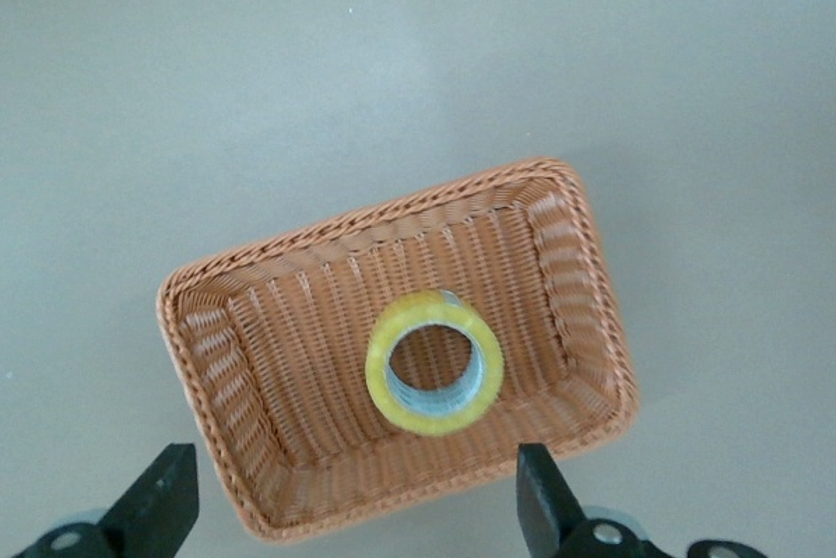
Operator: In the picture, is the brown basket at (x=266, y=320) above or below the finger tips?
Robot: Above
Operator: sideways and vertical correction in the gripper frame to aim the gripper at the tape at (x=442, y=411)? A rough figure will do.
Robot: 5 cm to the right; 9 cm down
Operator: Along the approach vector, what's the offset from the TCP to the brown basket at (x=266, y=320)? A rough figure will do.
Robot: 31 cm
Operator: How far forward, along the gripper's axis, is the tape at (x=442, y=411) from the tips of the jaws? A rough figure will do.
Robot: 27 cm
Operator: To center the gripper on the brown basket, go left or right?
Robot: Left
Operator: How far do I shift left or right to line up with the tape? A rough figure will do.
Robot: 5 cm to the right
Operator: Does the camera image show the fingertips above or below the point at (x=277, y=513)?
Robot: Above
